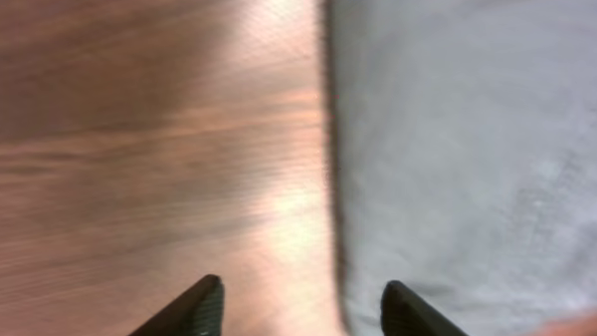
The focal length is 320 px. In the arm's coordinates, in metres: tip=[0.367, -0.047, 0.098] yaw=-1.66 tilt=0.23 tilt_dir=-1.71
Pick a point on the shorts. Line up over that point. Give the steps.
Shorts: at (463, 147)
Spot straight below the gripper: (261, 153)
Gap right in the image: about 0.138 m
Gap up in the image: about -0.007 m
Image right, in the arm's axes = (cos(yaw), sin(yaw)) = (cos(-1.66), sin(-1.66)) = (-0.089, -0.996)
Image up, in the arm's axes = (-sin(yaw), cos(yaw)) = (0.996, -0.089)
Move = gap right * image right + gap up * image up = 0.138 * (-0.089, -0.996) + (-0.007) * (0.996, -0.089) = (-0.019, -0.137) m
Target = tip + move = (0.367, -0.047) + (-0.019, -0.137) = (0.348, -0.184) m
Length of the move = sqrt((-0.019)^2 + (-0.137)^2) = 0.138 m
Lined up already (within 0.02 m)? 0.138 >= 0.02, so no
